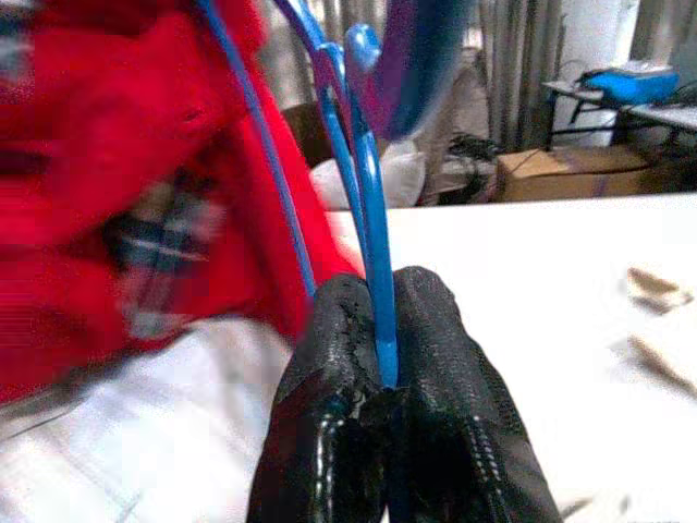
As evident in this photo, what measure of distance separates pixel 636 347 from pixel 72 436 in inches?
16.51

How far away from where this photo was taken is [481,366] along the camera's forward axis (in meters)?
0.067

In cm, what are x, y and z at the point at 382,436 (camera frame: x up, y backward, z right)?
(-2.6, -6.2, 0.5)

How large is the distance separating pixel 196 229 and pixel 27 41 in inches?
4.47

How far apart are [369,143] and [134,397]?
0.236 metres

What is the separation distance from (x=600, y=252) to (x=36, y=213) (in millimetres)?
555

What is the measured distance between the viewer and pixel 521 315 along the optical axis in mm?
433

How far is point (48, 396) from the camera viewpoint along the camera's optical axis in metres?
0.257

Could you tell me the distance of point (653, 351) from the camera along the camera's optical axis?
340mm

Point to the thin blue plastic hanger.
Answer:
(364, 218)

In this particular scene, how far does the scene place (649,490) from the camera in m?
0.265

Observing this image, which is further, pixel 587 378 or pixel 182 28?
pixel 587 378

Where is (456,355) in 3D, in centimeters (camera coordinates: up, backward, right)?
(-1.5, -6.6, 1.6)

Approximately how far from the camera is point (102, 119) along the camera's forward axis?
0.187 m

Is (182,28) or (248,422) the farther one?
(248,422)

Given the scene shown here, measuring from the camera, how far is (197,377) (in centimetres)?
25.7

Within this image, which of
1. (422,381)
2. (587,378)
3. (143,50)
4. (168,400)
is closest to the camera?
(422,381)

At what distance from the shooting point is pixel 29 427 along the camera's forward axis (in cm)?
24.1
